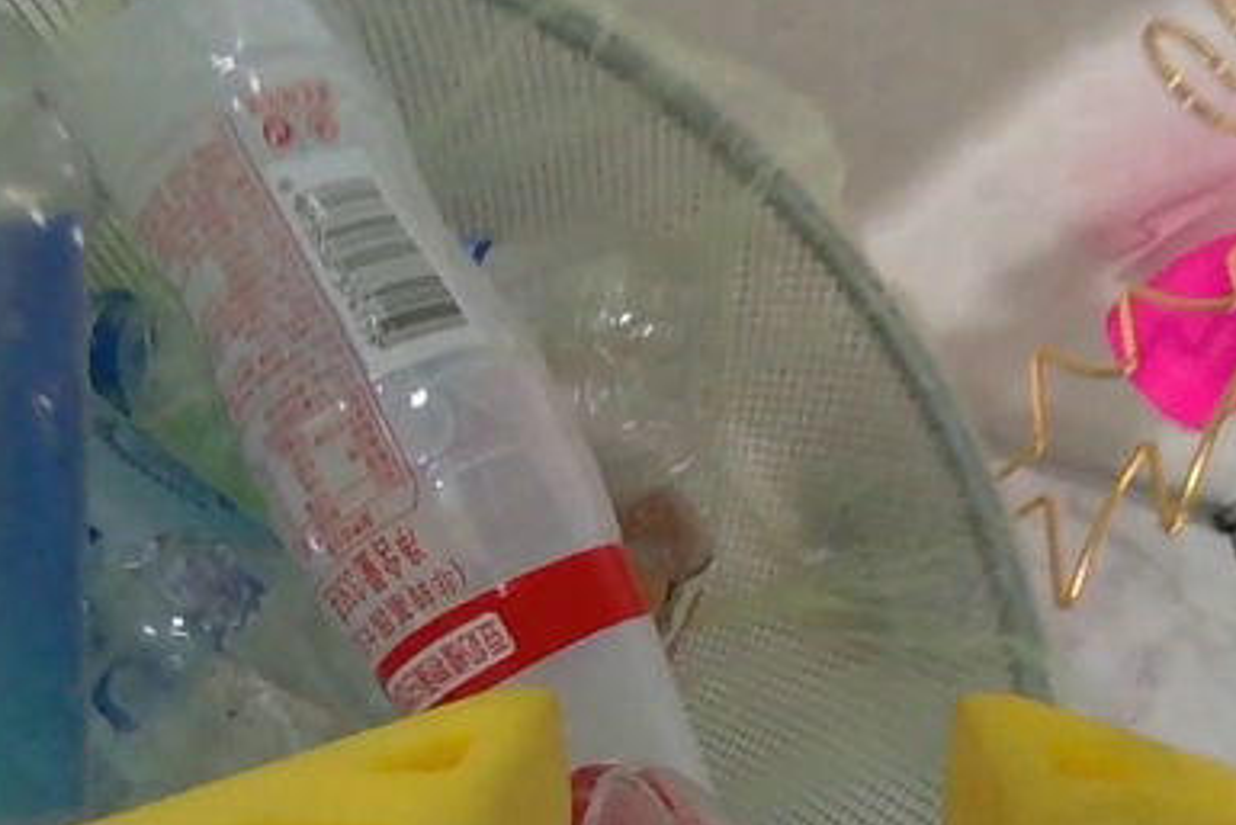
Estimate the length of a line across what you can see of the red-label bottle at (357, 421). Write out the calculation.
Real span ≈ 5.1 cm
Edges: (252, 474), (522, 339)
Span in pixels = √((522 − 252)² + (474 − 339)²) = 302 px
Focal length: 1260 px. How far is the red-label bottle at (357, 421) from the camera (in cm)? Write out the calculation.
Distance from the camera = focal length × real span / span in pixels = 1260 × 5.1 / 302 = 21.3 cm
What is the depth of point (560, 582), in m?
0.20
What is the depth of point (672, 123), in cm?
28.2
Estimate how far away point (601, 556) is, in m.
0.21
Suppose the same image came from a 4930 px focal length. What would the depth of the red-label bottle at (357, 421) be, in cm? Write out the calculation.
Distance from the camera = focal length × real span / span in pixels = 4930 × 5.1 / 302 = 83.3 cm
